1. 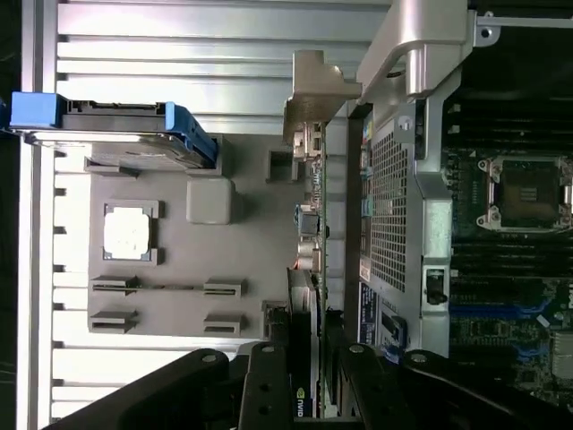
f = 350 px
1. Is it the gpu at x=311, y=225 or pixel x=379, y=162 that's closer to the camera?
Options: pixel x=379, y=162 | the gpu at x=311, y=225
the gpu at x=311, y=225
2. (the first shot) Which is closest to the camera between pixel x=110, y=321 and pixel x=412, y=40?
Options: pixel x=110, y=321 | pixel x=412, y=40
pixel x=412, y=40
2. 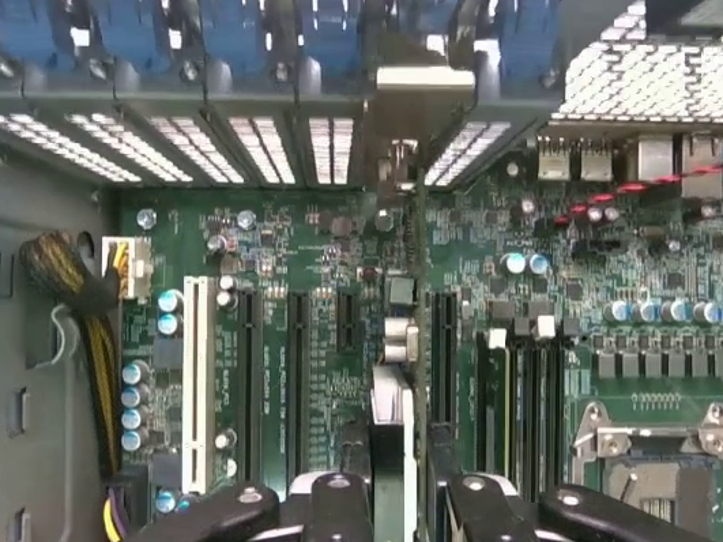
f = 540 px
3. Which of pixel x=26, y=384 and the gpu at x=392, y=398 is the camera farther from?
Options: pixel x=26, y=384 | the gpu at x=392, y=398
pixel x=26, y=384
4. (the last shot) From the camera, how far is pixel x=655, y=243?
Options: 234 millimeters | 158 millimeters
234 millimeters
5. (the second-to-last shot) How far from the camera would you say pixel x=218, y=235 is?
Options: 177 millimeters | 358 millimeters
358 millimeters
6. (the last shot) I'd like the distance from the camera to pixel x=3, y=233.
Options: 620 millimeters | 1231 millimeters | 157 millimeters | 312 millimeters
157 millimeters
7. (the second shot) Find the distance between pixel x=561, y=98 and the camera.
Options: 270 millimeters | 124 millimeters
124 millimeters
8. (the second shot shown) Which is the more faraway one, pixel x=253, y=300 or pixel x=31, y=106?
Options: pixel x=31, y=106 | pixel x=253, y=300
pixel x=253, y=300
